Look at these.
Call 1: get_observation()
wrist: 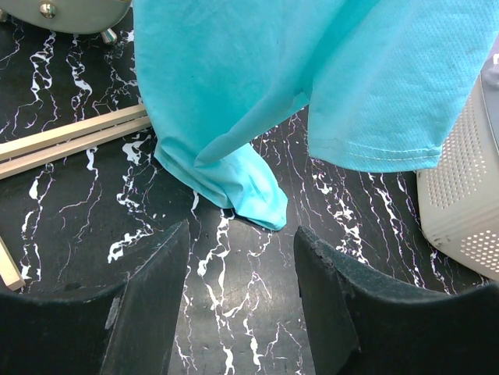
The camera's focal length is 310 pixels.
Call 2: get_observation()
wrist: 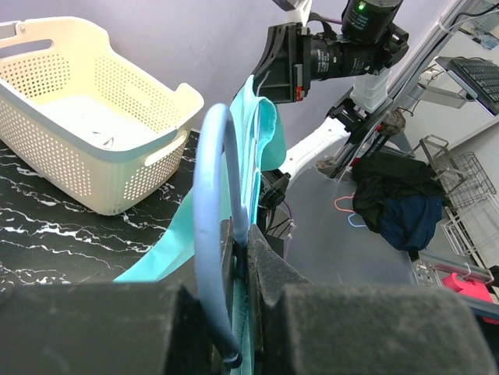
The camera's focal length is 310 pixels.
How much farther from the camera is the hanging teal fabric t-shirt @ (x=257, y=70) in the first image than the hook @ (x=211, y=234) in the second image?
0.206 m

